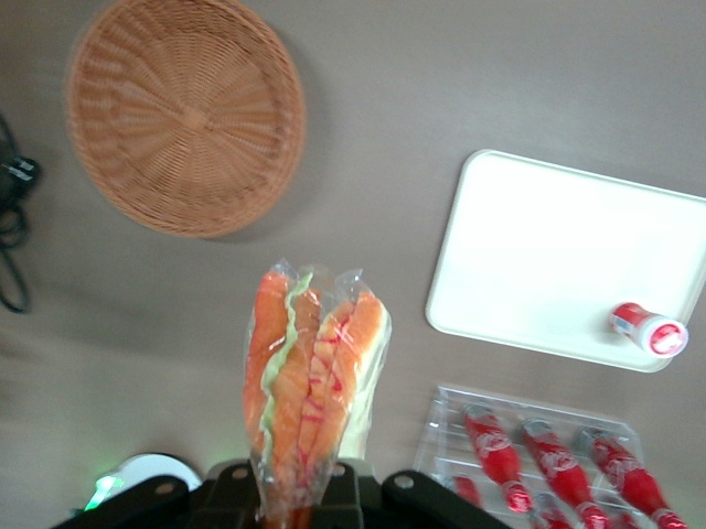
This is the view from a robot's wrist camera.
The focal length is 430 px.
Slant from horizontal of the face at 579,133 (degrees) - 0 degrees
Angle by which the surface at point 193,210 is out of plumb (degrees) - 45 degrees
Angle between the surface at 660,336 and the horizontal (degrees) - 20 degrees
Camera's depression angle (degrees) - 77 degrees
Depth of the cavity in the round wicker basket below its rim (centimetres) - 4.0cm
